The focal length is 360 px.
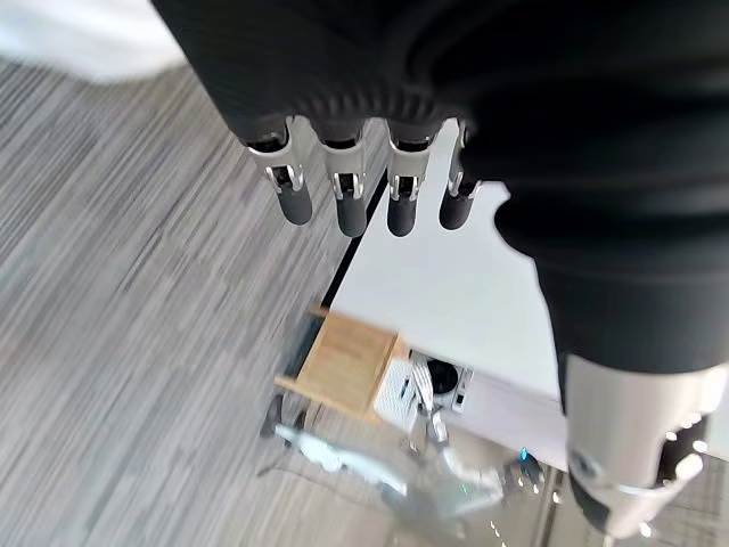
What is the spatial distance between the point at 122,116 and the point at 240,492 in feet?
4.40

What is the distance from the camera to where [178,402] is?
3.162 feet

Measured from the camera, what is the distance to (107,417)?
79.1 cm

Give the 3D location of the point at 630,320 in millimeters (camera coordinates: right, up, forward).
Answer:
(46, -5, 63)

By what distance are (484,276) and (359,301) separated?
0.55 metres

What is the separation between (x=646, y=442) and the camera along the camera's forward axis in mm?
81

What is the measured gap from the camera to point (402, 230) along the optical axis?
0.596 feet

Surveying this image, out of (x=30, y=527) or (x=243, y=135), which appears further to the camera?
(x=30, y=527)

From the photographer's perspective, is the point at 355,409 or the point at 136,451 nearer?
the point at 136,451

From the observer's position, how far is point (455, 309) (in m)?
1.49

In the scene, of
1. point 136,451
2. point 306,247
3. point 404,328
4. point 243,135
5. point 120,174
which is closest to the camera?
point 243,135

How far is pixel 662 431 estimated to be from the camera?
0.256 ft

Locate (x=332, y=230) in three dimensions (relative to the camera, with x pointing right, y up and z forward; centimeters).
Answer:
(-16.5, 25.9, 145.6)

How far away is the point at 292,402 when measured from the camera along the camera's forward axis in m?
1.59

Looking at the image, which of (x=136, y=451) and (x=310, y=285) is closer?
(x=136, y=451)

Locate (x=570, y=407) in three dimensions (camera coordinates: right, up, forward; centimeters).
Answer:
(5.0, -2.9, 9.0)

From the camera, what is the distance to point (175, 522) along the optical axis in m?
1.10

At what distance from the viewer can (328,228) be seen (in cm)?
142.9

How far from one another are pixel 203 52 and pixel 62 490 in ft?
3.34

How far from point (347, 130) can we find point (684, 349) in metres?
0.11

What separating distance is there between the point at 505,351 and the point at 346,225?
136.5cm

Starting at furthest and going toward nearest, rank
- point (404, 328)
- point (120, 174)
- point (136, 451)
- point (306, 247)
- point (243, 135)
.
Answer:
point (404, 328) → point (306, 247) → point (136, 451) → point (120, 174) → point (243, 135)

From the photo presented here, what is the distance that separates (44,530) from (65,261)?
571 mm
